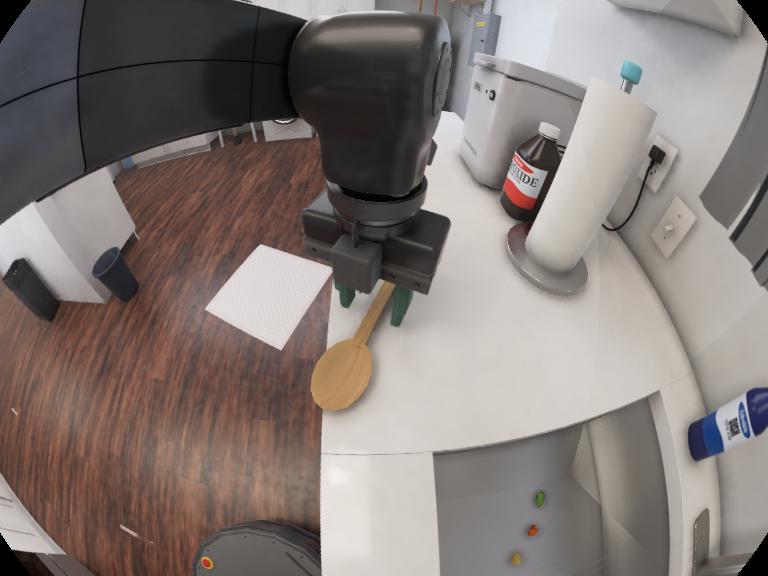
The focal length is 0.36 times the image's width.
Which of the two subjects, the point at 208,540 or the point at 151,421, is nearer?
the point at 208,540

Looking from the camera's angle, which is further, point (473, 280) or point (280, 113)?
point (473, 280)

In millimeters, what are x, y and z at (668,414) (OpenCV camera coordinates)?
(431, 192, 220)

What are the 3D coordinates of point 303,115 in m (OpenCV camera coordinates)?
(-0.044, -0.095, 0.126)

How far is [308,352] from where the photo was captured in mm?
1250

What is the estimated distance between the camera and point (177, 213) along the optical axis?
6.369ft

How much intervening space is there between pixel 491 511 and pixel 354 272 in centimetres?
44.8

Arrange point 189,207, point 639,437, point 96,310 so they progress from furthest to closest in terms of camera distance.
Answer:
point 189,207, point 96,310, point 639,437

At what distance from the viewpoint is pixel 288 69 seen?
0.100 metres

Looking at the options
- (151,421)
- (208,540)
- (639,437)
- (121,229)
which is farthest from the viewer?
(121,229)

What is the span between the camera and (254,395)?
109.0cm

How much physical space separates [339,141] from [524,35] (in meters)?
1.999

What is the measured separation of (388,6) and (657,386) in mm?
3905

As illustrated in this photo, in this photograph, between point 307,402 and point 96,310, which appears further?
point 96,310

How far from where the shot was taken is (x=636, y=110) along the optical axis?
0.157 metres

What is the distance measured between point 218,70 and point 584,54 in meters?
0.935

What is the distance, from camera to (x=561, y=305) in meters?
0.342

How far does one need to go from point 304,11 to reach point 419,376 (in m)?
3.587

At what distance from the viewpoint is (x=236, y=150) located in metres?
2.760

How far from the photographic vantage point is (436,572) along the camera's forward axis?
0.481ft

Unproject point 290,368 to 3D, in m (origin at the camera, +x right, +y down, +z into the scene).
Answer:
(-0.436, 0.375, 1.191)

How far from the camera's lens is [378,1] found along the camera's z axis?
1953mm

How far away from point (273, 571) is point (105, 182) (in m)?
2.571
